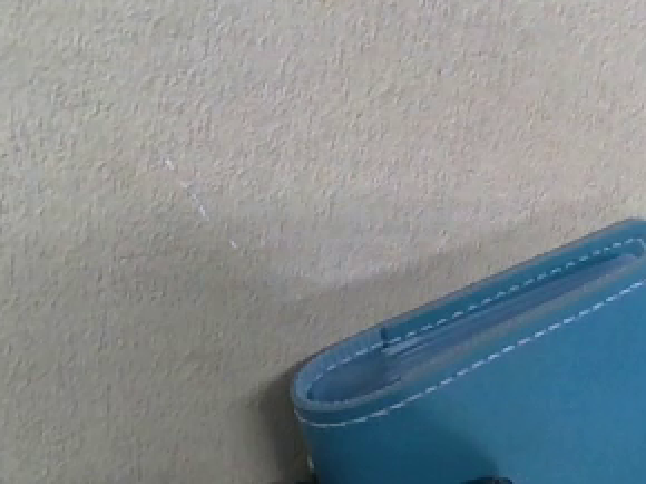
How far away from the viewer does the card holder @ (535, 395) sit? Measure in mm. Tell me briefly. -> About 138 mm.
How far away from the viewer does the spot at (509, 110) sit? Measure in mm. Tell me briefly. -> About 144 mm.
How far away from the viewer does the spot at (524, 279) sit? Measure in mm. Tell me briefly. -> About 150 mm.
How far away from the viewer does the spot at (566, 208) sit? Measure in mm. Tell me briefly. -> About 154 mm.
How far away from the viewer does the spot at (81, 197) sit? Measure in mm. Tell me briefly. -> About 122 mm.
